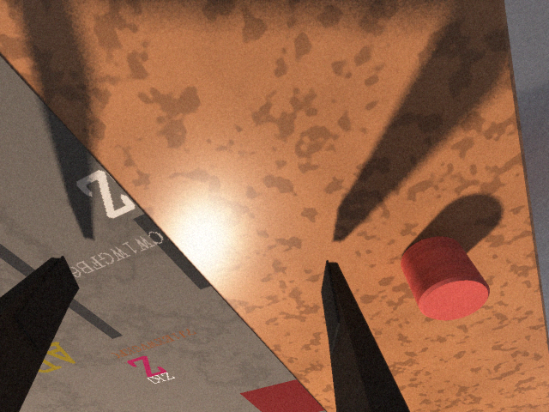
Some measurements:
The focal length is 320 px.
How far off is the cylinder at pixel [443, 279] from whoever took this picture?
about 105 mm
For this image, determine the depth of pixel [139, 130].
about 96 mm
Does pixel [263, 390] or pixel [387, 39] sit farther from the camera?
pixel [263, 390]
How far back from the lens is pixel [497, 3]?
about 78 mm
